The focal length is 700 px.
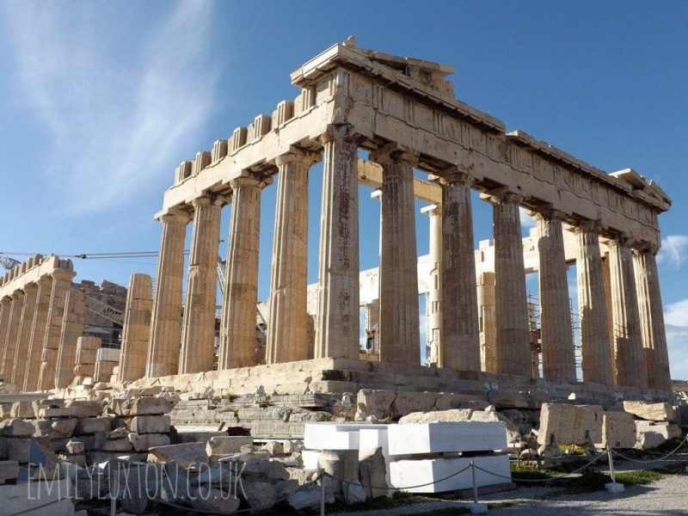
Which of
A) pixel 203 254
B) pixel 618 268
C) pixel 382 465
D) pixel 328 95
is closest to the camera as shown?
pixel 382 465

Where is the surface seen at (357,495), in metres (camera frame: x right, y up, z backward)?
(0.18, -3.17, -9.35)

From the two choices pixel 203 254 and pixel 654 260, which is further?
pixel 654 260

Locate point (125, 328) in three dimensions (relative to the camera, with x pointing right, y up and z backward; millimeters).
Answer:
(-9083, -2909, -29078)

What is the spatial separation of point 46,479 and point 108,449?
162 inches

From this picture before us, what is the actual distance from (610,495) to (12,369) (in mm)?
39697

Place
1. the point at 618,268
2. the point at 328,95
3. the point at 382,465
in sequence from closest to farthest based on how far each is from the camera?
1. the point at 382,465
2. the point at 328,95
3. the point at 618,268

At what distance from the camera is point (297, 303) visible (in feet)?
69.9

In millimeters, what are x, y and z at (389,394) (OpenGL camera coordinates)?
(991, -2991, -15375)

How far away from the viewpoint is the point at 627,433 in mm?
15516

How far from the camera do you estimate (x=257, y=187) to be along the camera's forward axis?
25.3 metres

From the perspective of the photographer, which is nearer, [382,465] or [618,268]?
[382,465]

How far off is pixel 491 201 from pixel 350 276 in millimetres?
9215

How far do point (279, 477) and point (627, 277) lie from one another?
25766 mm

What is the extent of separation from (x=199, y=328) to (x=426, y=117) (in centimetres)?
1110

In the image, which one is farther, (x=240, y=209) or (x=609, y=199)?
(x=609, y=199)

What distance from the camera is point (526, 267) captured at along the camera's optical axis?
35062 mm

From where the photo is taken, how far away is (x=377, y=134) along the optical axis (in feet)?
70.7

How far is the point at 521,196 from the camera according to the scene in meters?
26.2

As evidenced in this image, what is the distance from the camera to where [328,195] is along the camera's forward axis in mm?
20422

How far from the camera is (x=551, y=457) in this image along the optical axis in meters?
13.0

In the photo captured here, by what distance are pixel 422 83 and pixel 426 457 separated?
15355mm

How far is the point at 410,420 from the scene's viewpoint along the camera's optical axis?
12.9 metres
